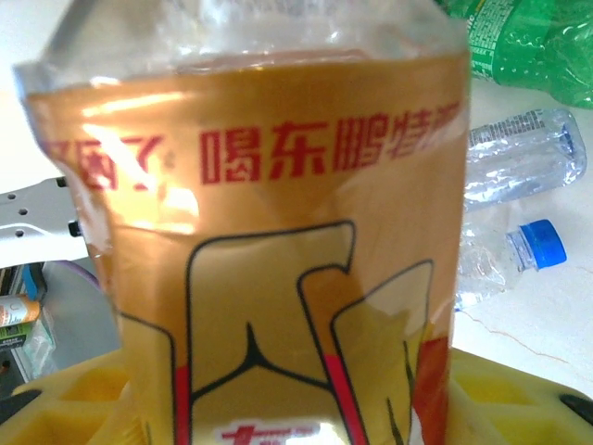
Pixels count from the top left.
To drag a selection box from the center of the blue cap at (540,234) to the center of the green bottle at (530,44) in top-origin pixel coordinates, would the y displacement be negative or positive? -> negative
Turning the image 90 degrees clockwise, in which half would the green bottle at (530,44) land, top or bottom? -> bottom
